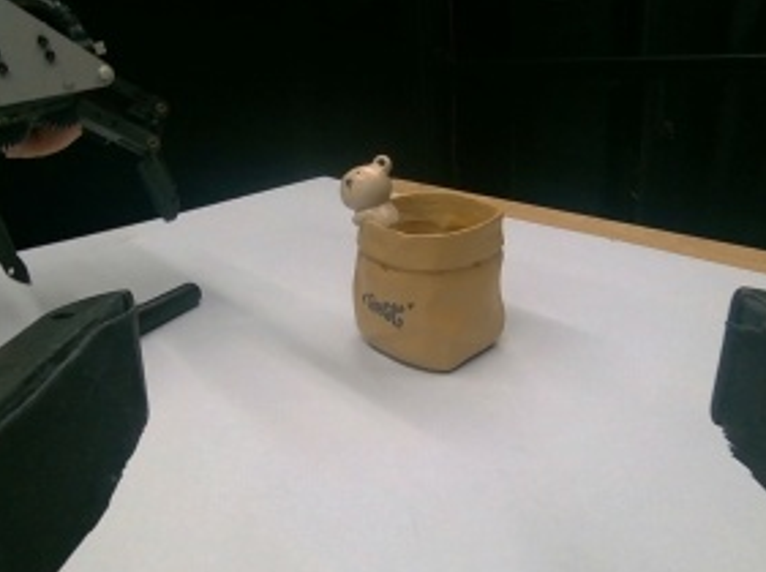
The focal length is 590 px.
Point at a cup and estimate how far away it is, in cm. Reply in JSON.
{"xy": [429, 281], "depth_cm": 29.0}
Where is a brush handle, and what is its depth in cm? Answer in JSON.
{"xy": [167, 306], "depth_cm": 39.3}
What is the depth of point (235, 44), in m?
1.241
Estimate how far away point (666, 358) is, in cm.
30.6
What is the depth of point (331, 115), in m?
1.471
